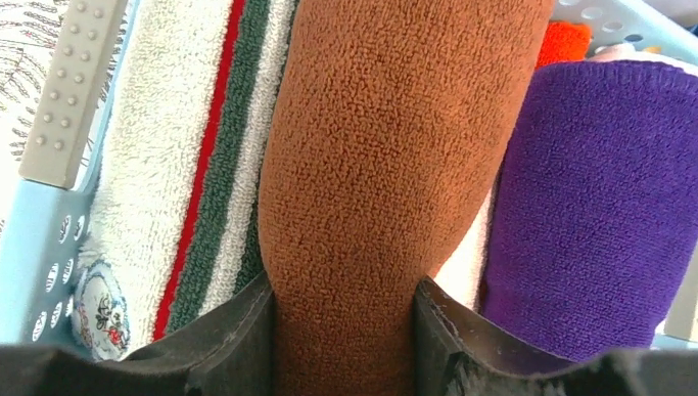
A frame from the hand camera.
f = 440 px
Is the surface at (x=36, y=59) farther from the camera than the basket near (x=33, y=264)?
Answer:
yes
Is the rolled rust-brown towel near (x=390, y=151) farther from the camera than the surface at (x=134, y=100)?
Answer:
no
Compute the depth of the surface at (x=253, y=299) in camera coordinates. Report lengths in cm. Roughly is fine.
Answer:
11
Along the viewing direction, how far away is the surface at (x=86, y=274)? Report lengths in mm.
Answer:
127
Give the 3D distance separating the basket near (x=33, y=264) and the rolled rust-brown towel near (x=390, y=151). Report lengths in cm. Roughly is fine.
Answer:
10
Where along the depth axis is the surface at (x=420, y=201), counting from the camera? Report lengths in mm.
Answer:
111
